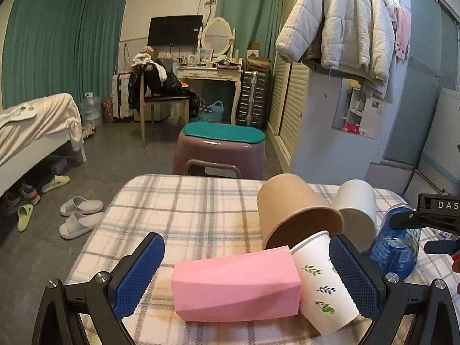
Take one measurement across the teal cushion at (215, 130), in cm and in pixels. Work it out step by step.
Physical size ≈ 31.3 cm
Endpoints: (183, 127), (265, 137)
Size in the image = √((265 − 183)² + (137 − 127)²) = 83 px
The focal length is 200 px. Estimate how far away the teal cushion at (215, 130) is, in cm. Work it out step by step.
Distance from the camera = focal length × physical size ÷ size in the image = 200 × 31.3 ÷ 83 = 75.4 cm
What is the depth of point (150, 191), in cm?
30.0
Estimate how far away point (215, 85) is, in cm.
221.2
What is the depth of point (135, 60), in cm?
131.9
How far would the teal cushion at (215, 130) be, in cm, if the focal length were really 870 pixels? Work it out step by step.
Distance from the camera = focal length × physical size ÷ size in the image = 870 × 31.3 ÷ 83 = 328.1 cm
